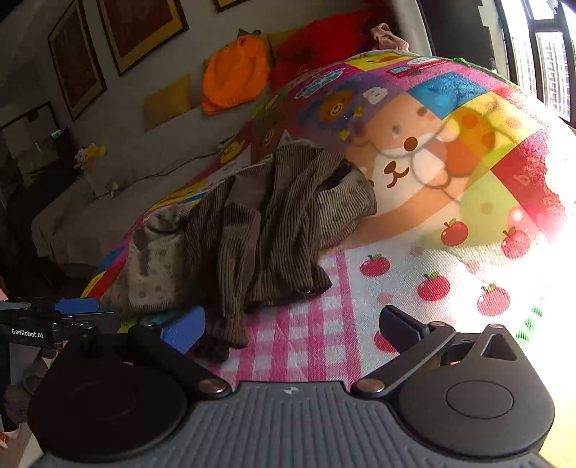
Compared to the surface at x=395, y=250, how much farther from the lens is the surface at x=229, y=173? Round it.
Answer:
Depth difference is 51 cm.
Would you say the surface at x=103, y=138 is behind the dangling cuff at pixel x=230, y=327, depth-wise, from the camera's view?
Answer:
Yes
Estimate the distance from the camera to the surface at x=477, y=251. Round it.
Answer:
Roughly 20 cm from the viewpoint.
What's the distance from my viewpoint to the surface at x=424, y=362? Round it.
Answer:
About 7 cm.
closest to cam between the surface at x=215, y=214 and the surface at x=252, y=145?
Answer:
The surface at x=215, y=214, I think.
